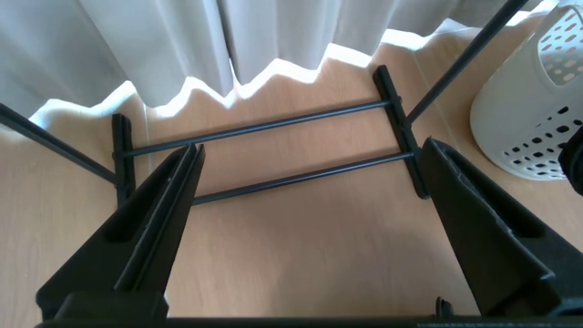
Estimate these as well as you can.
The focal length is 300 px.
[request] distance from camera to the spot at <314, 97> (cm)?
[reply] around 89.9 cm
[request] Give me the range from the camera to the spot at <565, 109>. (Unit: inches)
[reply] around 22.6 in
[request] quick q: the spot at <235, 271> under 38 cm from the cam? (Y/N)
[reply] N
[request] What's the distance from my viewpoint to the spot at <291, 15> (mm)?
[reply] around 735 mm
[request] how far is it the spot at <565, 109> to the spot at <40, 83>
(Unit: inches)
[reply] around 45.5 in
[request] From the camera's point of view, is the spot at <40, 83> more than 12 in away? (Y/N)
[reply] Y
